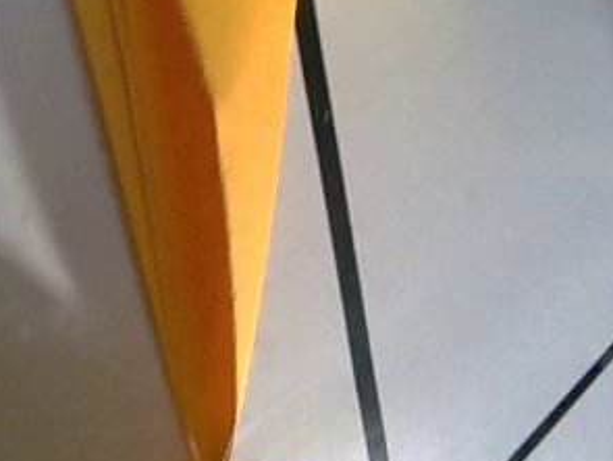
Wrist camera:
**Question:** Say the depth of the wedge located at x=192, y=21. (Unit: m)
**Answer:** Its depth is about 0.076 m.

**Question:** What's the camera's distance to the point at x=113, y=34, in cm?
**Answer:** It's 7.3 cm away.

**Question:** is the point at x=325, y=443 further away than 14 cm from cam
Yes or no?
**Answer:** no

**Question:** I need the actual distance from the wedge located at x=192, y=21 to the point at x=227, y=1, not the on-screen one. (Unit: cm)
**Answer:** They're about 0.5 cm apart.

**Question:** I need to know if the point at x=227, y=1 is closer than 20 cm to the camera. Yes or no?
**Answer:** yes

